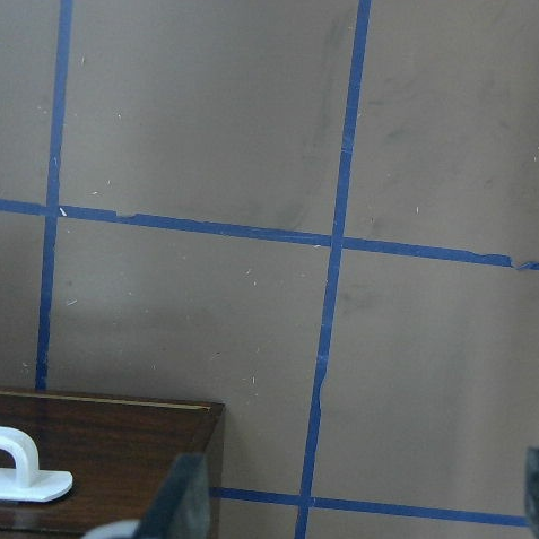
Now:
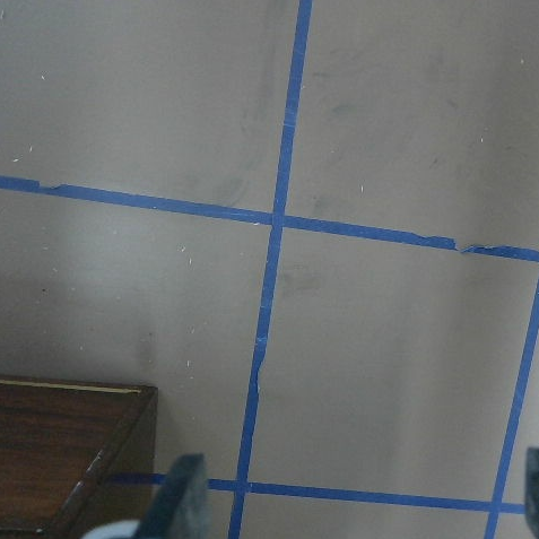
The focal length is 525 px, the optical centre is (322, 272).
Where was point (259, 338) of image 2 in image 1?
[320, 356]
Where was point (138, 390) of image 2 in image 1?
[207, 406]
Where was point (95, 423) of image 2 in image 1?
[172, 437]
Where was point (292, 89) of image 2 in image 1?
[349, 118]
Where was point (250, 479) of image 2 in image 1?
[313, 494]
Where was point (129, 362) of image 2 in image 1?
[198, 379]
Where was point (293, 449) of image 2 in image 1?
[354, 464]
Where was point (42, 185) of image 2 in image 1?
[119, 215]
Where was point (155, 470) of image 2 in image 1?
[223, 484]
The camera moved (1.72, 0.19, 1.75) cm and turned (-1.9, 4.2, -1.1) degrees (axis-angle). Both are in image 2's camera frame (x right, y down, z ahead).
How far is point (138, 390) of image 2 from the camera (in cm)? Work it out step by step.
Same point in image 1: (207, 406)
Lens distortion: small
With the camera's turn undone = (207, 406) rotated by (1.9, -4.2, 1.1) degrees = (165, 387)
Parallax in x = 165 - 138 = 27 px
Pixels from centre = 165 - 322 = -157 px
Depth = (focal length × move right - pixels from centre × move ahead) / parallax = (525 × 1.72 - (-157) × 1.75) / 27 = (903 - (-274.75)) / 27 = 1177.75 / 27 = 43.6 cm
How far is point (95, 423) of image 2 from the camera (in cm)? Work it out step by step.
Same point in image 1: (172, 437)
Lens distortion: small
With the camera's turn undone = (172, 437) rotated by (1.9, -4.2, 1.1) degrees = (128, 418)
Parallax in x = 128 - 95 = 33 px
Pixels from centre = 128 - 322 = -194 px
Depth = (focal length × move right - pixels from centre × move ahead) / parallax = (525 × 1.72 - (-194) × 1.75) / 33 = (903 - (-339.5)) / 33 = 1242.5 / 33 = 37.7 cm
